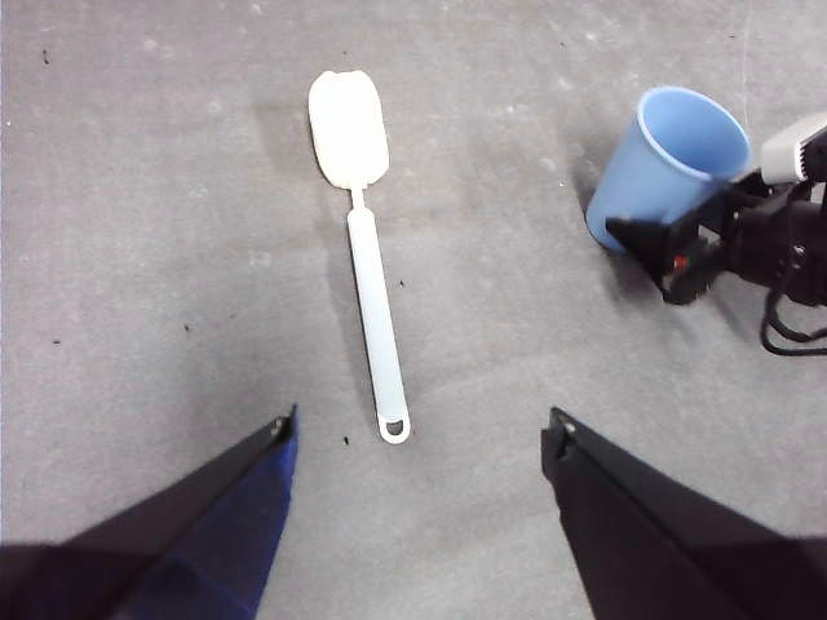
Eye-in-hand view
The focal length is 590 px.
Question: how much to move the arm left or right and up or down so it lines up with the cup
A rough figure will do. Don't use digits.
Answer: right: one hundred eighty-one millimetres; up: forty-two millimetres

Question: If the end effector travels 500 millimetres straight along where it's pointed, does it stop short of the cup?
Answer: no

